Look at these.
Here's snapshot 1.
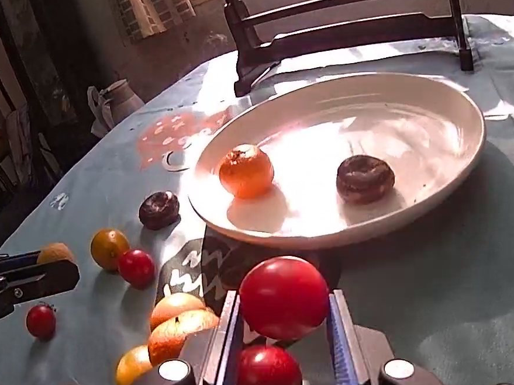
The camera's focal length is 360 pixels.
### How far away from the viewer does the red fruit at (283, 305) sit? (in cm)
10.9 centimetres

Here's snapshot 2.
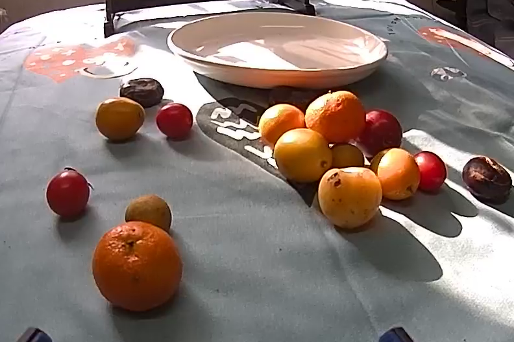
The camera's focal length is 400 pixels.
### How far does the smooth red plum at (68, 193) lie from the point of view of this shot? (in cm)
24.9 centimetres

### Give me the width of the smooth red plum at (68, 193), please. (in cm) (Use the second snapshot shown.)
3.1 centimetres

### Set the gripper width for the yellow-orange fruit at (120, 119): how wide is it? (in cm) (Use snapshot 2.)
4.2 centimetres

